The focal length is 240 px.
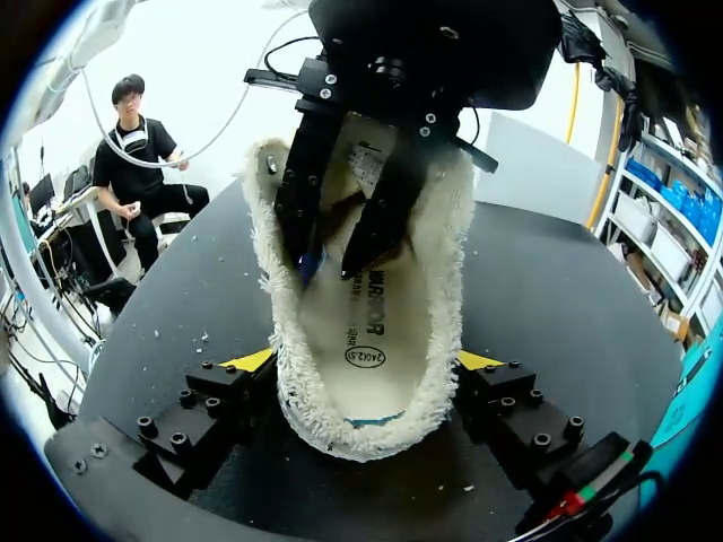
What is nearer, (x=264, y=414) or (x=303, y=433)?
(x=303, y=433)

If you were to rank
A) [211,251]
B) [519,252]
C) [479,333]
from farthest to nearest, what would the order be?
[519,252], [211,251], [479,333]

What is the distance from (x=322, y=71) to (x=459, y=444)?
7.11 inches

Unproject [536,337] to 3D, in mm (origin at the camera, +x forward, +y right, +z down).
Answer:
(133, 125, 50)

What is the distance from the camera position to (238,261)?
0.591 feet

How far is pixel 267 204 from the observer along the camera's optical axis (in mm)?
106

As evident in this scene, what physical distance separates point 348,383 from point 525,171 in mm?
377

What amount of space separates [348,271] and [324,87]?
0.324ft

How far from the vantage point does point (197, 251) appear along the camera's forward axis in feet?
0.621

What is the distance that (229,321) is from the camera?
133 mm

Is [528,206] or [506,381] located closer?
[506,381]

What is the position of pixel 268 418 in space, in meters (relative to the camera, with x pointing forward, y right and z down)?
(0.091, -0.045, 0.072)

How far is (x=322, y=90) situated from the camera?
3.17 inches

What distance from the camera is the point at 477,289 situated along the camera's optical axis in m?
0.170

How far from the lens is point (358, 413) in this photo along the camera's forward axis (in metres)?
0.080

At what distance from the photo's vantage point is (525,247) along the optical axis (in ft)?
0.752

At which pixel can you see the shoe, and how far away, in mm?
(453, 226), 95 mm

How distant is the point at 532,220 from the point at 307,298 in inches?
13.79

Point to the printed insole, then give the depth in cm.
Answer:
(372, 333), 11.4 cm
